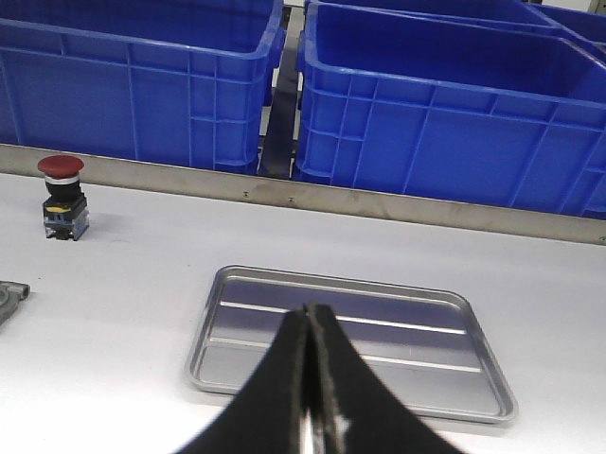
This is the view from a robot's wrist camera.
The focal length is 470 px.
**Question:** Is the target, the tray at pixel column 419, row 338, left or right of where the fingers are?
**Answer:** Easy: right.

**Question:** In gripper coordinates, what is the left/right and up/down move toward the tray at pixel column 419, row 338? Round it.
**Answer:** It's 10 cm to the right and 16 cm down.

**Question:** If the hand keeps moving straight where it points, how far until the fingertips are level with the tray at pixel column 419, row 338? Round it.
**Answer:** About 24 cm along the axis.

